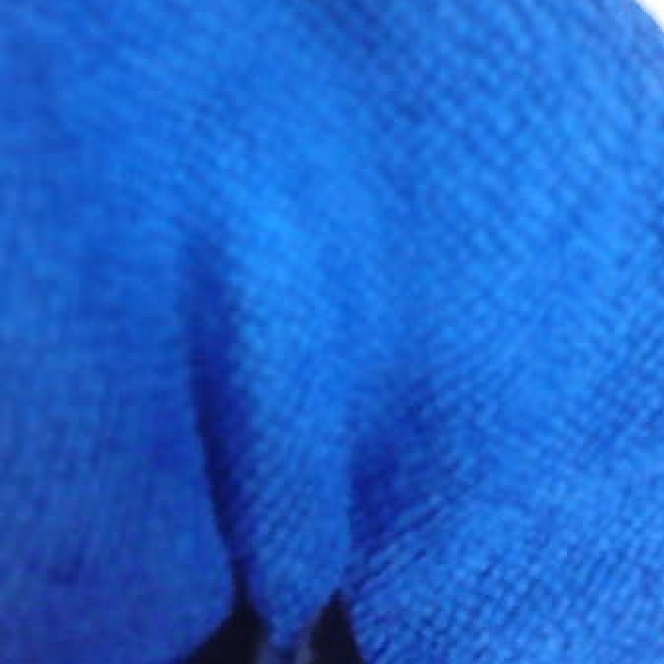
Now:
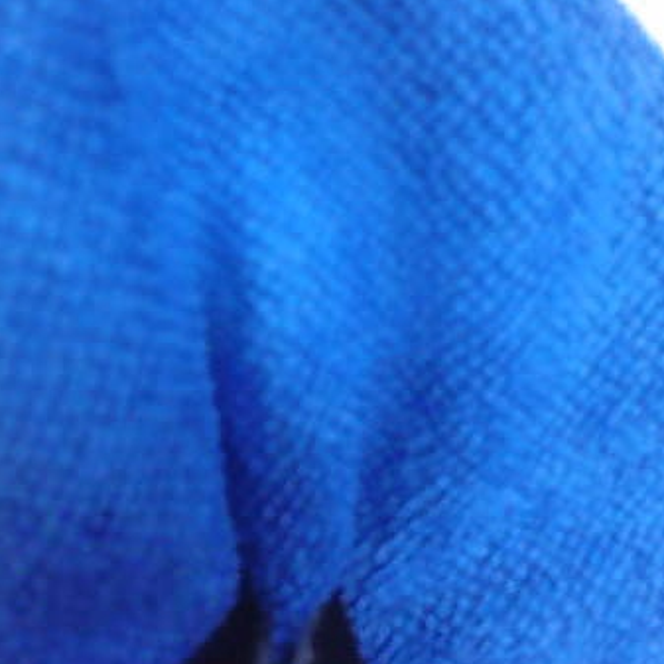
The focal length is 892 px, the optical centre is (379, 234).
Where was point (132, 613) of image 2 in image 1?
moved
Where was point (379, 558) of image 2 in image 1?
moved
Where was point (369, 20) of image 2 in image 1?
moved
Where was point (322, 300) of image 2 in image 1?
moved
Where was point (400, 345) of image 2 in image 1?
moved
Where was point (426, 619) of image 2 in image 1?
moved
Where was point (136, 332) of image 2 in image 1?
moved
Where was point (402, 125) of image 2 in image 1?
moved
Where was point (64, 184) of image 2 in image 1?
moved
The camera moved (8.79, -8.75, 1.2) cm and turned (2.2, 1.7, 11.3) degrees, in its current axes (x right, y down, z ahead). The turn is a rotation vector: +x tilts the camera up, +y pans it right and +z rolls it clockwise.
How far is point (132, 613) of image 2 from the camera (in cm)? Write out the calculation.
Same point in image 1: it moved, so can't triangulate
Depth by eye ≈ 8.5 cm
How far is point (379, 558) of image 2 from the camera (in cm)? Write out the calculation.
Same point in image 1: it moved, so can't triangulate
Depth by eye ≈ 9.7 cm
